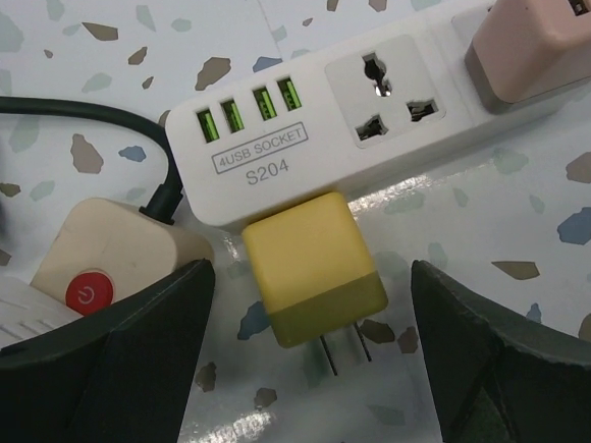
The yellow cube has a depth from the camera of 0.13 metres.
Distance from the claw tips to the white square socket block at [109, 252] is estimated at 0.07 metres.
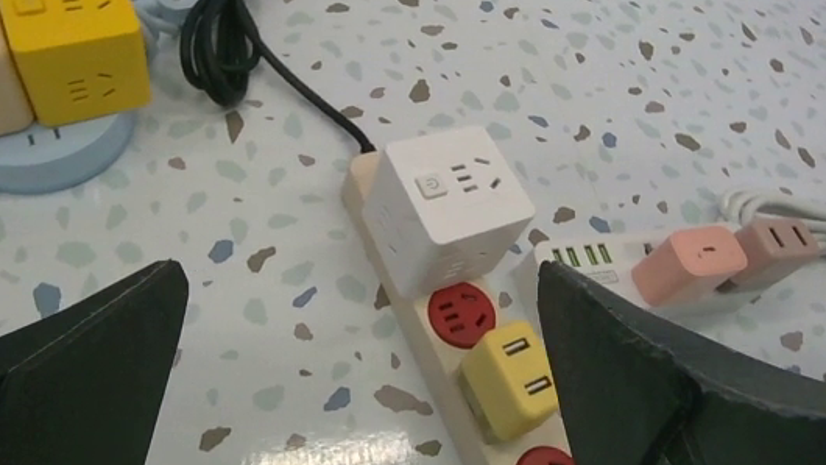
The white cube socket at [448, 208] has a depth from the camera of 0.28 metres.
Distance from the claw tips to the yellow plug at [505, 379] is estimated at 0.13 metres.
